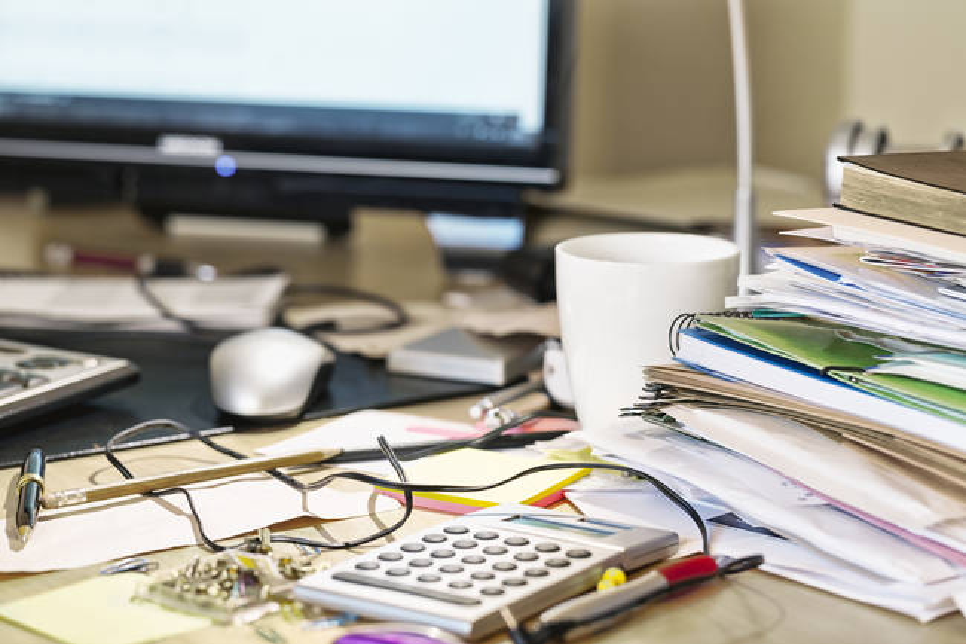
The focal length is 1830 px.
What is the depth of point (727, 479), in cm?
86.3
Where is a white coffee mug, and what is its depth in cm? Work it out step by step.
Position in the image: (630, 308)
Endpoints: (571, 385), (688, 235)
Size in the image = sqrt((688 - 571)**2 + (385 - 235)**2) = 190 px
Actual size ~ 9.9 cm
Depth = focal length * actual size / size in the image = 1830 * 9.9 / 190 = 95.4 cm
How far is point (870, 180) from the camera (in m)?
0.848
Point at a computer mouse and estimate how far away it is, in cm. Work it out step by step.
Position in the image: (268, 374)
Endpoints: (211, 381), (335, 363)
Size in the image = sqrt((335 - 211)**2 + (381 - 363)**2) = 125 px
Actual size ~ 7.0 cm
Depth = focal length * actual size / size in the image = 1830 * 7.0 / 125 = 102.5 cm
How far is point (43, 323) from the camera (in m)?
1.257
